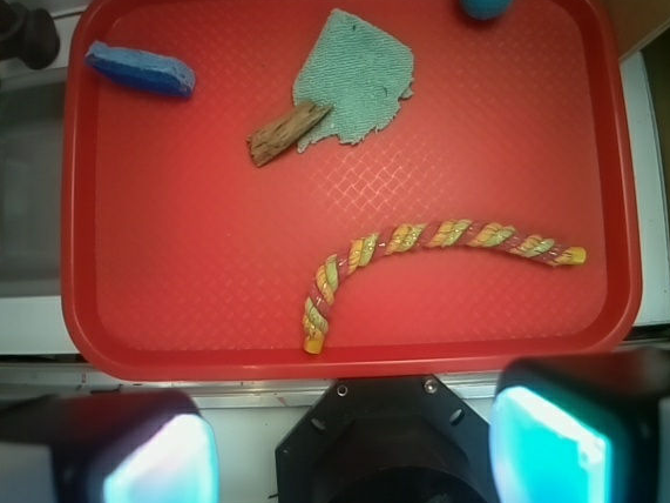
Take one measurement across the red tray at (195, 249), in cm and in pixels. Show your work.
Real size ≈ 40.3 cm
Opposite edges: (65, 176), (631, 176)
Apparent size = 631 − 65 = 566 px
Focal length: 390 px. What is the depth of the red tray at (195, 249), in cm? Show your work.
Distance from the camera = focal length × real size / apparent size = 390 × 40.3 / 566 = 27.8 cm
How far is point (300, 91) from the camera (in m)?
0.27
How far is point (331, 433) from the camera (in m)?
0.25
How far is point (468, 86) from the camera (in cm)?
28.2
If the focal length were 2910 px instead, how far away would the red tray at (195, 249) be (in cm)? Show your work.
Distance from the camera = focal length × real size / apparent size = 2910 × 40.3 / 566 = 207.2 cm
